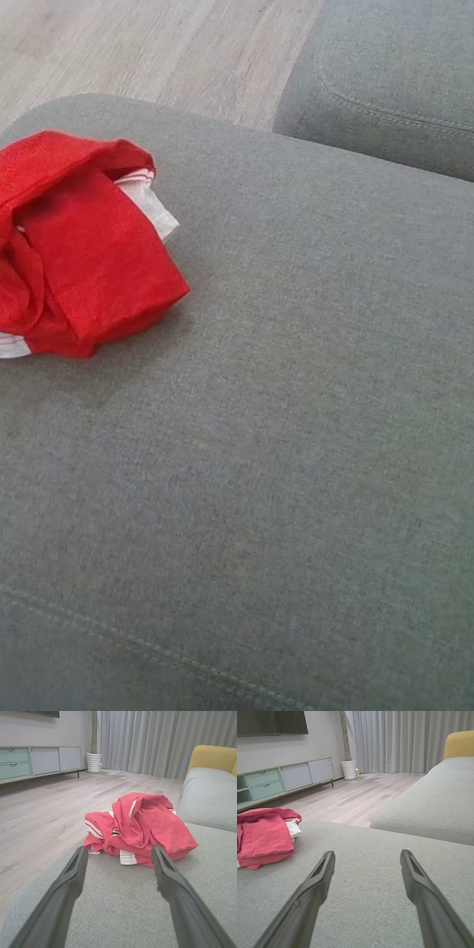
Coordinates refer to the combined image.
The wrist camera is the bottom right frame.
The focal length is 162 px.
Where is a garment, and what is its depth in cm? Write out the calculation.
Position in the image: (260, 837)
Opposite edges: (252, 869), (267, 808)
Span in pixels = √((267 − 252)² + (869 − 808)²) = 63 px
True span ≈ 15.4 cm
Depth = focal length × true span ÷ span in pixels = 162 × 15.4 ÷ 63 = 39.6 cm
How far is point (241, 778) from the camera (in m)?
1.791
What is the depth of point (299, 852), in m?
0.411
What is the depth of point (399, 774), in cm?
357.8
